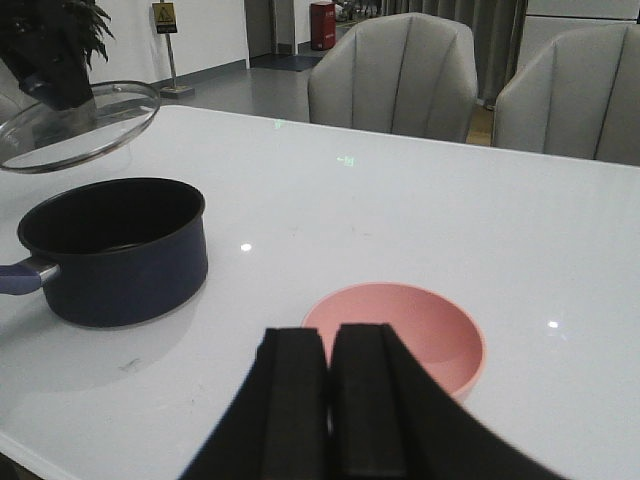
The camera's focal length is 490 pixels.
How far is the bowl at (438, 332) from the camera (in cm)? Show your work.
Physical span ≈ 13.2 cm
Opposite edges: (315, 305), (484, 357)
Span in the image = √((484 - 315)² + (357 - 305)²) = 177 px
Distance from the camera = focal length × physical span / span in the image = 490 × 13.2 / 177 = 36.5 cm
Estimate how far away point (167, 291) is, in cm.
46.5
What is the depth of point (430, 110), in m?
1.356
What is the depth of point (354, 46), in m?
1.415
